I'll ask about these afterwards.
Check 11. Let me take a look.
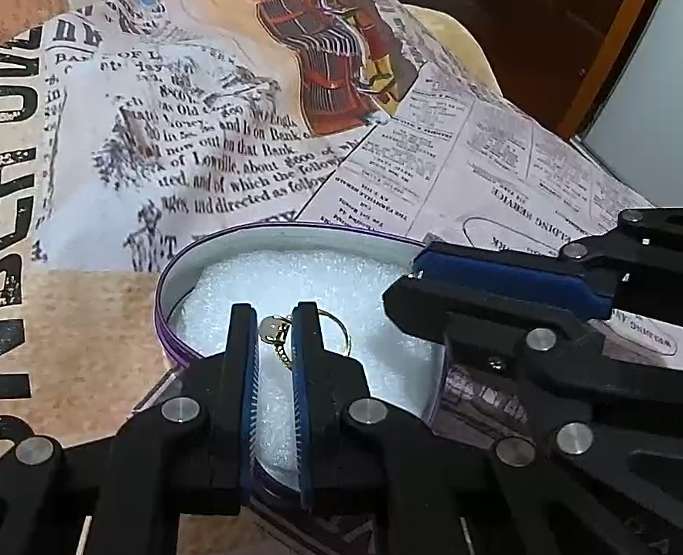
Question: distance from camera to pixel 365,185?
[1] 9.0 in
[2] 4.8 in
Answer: [1] 9.0 in

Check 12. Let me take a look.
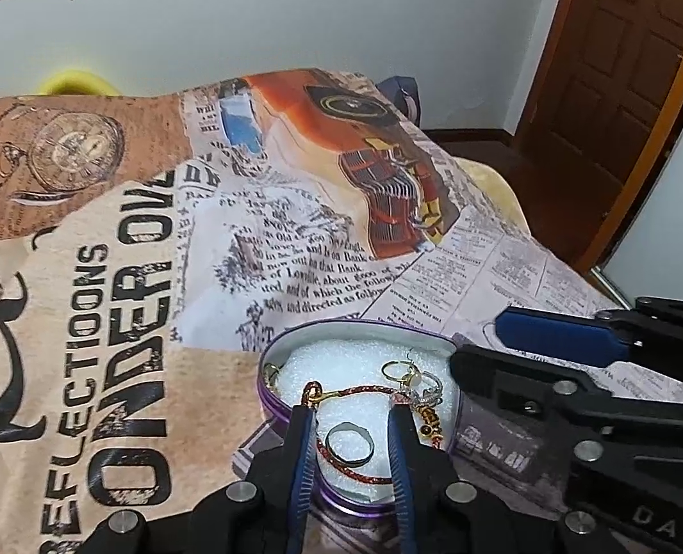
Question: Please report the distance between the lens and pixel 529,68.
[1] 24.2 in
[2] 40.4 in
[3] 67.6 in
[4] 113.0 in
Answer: [3] 67.6 in

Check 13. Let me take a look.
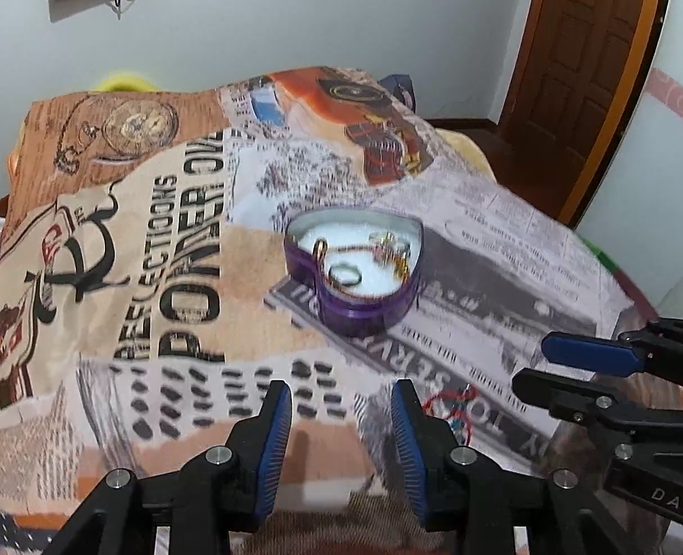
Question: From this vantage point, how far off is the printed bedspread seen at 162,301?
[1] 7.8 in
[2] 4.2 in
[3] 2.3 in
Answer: [1] 7.8 in

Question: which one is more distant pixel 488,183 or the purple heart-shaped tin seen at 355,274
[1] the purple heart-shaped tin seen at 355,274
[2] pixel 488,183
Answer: [2] pixel 488,183

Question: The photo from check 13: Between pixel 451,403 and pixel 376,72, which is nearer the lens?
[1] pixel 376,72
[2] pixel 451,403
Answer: [2] pixel 451,403

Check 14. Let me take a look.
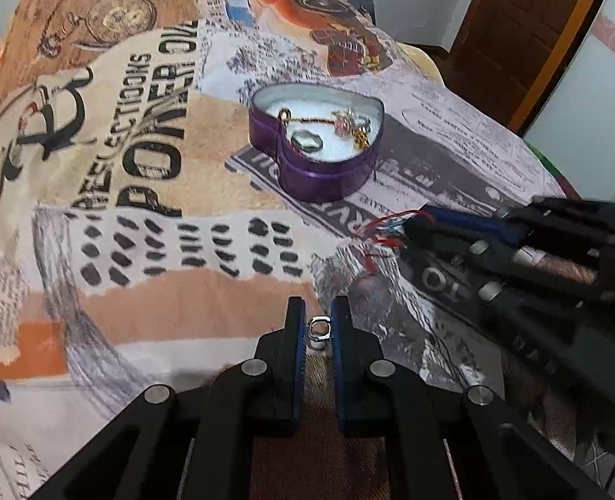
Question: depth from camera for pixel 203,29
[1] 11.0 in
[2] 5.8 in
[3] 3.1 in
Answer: [1] 11.0 in

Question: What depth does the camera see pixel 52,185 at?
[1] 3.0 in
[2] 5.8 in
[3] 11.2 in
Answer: [2] 5.8 in

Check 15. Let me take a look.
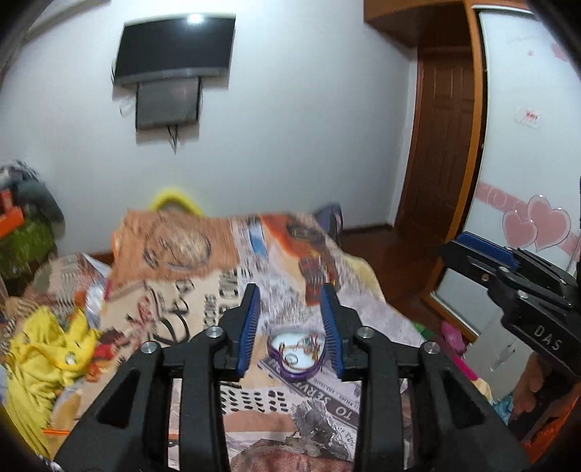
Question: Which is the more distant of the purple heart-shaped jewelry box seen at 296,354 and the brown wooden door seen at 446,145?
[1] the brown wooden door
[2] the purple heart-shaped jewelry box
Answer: [1] the brown wooden door

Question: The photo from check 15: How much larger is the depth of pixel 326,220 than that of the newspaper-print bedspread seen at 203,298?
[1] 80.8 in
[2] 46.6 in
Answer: [2] 46.6 in

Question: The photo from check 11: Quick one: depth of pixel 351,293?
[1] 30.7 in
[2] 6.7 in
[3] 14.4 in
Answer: [2] 6.7 in

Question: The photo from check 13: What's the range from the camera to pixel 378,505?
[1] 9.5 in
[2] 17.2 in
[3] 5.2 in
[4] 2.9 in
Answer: [3] 5.2 in

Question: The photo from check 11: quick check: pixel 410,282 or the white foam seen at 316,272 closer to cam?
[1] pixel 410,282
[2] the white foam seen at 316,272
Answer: [1] pixel 410,282

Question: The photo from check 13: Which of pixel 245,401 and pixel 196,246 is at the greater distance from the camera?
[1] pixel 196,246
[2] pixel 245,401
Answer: [1] pixel 196,246

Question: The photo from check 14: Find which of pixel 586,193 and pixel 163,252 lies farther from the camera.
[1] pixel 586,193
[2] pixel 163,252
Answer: [1] pixel 586,193

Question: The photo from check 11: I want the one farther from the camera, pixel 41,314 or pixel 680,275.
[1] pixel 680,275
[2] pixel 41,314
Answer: [2] pixel 41,314

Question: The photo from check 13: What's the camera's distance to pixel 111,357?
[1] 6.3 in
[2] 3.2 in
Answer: [1] 6.3 in

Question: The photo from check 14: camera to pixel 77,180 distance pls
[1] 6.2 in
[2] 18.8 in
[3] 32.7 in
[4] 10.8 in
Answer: [1] 6.2 in

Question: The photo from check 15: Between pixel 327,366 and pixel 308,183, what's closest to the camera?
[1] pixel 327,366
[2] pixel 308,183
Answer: [1] pixel 327,366

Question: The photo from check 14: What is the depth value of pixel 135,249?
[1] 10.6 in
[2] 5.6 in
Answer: [2] 5.6 in

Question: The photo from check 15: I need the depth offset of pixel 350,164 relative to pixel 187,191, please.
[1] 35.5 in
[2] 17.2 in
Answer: [2] 17.2 in

